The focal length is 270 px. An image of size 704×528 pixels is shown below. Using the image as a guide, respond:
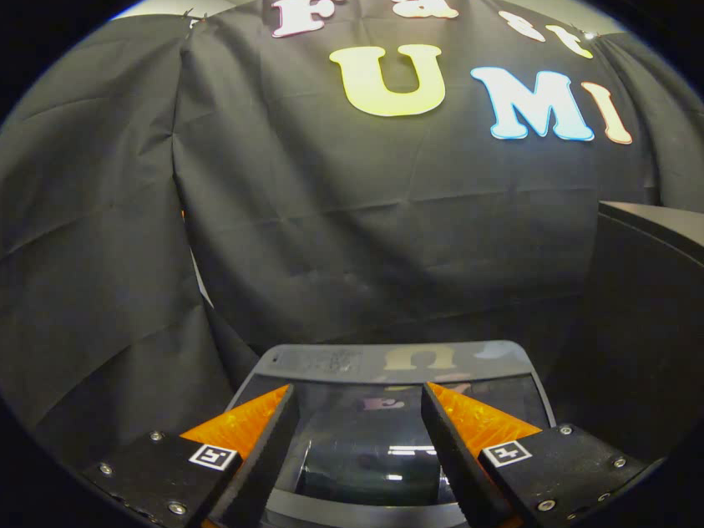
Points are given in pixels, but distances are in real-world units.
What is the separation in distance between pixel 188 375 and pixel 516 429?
2.280 ft

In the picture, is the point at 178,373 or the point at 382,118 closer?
the point at 178,373

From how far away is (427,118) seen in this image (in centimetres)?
60.7

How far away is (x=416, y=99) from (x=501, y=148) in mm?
274

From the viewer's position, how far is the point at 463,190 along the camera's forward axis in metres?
0.646

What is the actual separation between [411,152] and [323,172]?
229 mm

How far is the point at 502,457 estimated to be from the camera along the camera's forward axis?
0.055 metres

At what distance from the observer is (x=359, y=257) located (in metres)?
0.709

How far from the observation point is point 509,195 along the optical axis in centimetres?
62.8

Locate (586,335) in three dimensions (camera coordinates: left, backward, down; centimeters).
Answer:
(-82.6, -66.6, 27.8)

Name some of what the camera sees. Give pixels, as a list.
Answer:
- washing machine (373, 432)

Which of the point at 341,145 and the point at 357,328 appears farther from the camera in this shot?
the point at 357,328

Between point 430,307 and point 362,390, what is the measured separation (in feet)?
1.701

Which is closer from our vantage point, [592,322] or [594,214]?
[594,214]

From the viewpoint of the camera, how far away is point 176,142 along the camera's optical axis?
533mm

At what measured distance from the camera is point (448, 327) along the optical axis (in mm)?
760

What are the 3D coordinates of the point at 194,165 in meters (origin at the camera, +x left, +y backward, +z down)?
(0.396, -0.562, -0.285)

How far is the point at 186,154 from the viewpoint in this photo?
548mm
